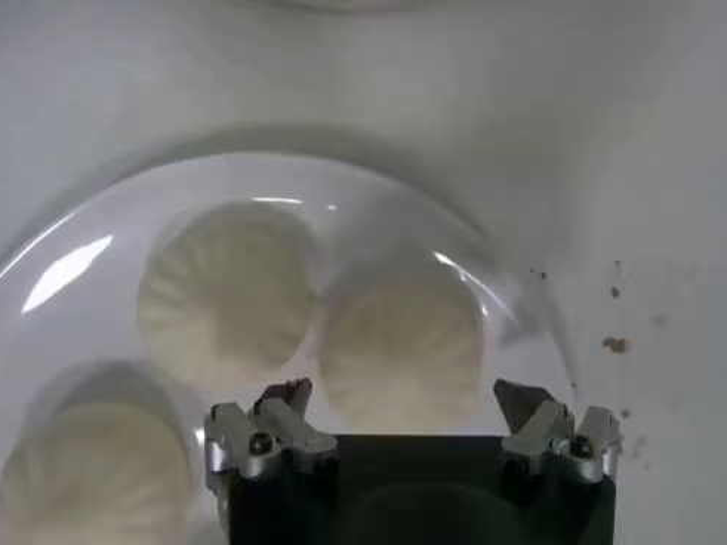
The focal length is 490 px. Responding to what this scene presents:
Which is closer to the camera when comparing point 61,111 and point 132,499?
point 132,499

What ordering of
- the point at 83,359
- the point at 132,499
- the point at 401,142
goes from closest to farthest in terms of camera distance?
the point at 132,499 → the point at 83,359 → the point at 401,142

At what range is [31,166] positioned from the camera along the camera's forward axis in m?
0.255

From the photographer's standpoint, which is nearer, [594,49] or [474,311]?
[474,311]

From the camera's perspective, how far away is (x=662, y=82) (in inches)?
11.02

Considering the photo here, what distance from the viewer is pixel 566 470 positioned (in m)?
0.144

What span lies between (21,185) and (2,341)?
0.081 metres

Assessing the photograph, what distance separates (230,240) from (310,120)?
8.3cm

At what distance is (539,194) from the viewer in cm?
27.1

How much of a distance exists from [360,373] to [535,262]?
0.378 feet

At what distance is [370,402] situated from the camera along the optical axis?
0.253 m

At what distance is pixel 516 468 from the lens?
145 millimetres

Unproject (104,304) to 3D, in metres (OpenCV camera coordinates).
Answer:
(-0.125, 0.016, 0.239)

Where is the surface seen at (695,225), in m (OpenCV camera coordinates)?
(0.195, -0.027, 0.276)

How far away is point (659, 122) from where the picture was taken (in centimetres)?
27.8

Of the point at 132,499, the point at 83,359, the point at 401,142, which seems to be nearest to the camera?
the point at 132,499

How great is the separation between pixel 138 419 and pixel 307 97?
0.609 ft

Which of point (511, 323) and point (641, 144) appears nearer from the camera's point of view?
point (511, 323)

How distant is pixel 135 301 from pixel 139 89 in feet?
0.370

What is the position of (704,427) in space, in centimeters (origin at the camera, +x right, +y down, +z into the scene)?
(19.7, 8.9, 27.0)

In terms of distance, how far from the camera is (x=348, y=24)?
0.270 metres

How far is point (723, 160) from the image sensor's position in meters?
0.280

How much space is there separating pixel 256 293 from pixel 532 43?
21.1cm
